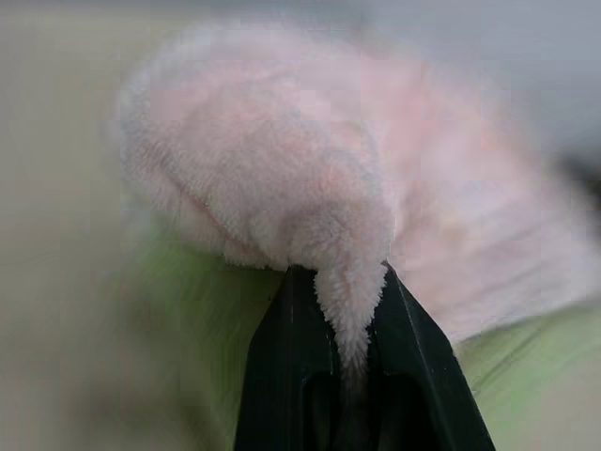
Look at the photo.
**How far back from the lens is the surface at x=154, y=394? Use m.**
0.108m.

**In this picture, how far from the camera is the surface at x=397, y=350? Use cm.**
6.1cm.

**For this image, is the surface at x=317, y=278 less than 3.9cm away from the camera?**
No.

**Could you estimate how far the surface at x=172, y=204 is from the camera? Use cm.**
9.6cm.

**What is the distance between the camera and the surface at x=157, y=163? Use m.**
0.093m.

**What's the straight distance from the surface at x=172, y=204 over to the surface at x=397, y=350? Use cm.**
6.6cm.

